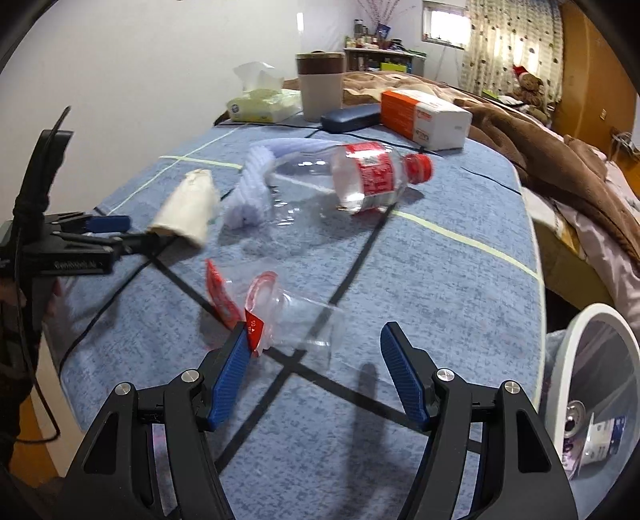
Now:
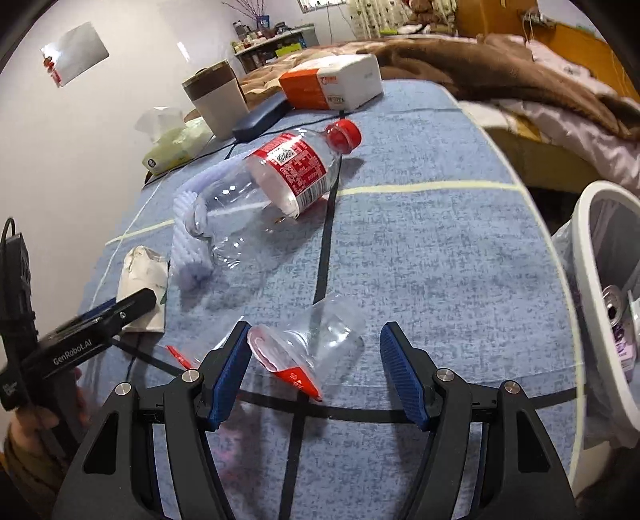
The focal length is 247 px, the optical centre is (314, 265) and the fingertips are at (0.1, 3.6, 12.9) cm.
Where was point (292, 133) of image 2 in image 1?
[379, 145]
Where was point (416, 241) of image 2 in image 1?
[440, 276]
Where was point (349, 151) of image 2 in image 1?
[416, 183]
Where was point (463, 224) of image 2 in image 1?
[481, 282]
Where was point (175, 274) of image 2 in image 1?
[229, 208]
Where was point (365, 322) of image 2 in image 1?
[374, 318]
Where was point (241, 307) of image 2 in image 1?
[275, 261]
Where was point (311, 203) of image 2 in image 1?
[369, 208]
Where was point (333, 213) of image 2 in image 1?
[383, 225]
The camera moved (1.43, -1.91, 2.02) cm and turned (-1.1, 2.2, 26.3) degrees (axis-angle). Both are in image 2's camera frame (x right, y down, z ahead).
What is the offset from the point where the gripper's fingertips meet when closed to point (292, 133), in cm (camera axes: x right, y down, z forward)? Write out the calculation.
In image 1: (379, 145)
Lens distortion: too large to triangulate
Depth by eye ≈ 15.9 cm
Right of the camera ≈ -1.5 cm
Down from the camera ≈ -9.4 cm
From the fingertips = (right, down, depth) - fingertips = (-1.5, -9.4, 15.9) - (0.1, 3.6, 12.9) = (-1.6, -13.0, 3.0) cm
Is that point where the fingertips would close? no
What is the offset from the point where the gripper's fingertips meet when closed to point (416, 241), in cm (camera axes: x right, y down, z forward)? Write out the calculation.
In image 1: (440, 276)
Lens distortion: too large to triangulate
Depth by eye ≈ 14.3 cm
Right of the camera ≈ 6.3 cm
Down from the camera ≈ -1.5 cm
From the fingertips = (right, down, depth) - fingertips = (6.3, -1.5, 14.3) - (0.1, 3.6, 12.9) = (6.2, -5.1, 1.4) cm
Is that point where the fingertips would close? no
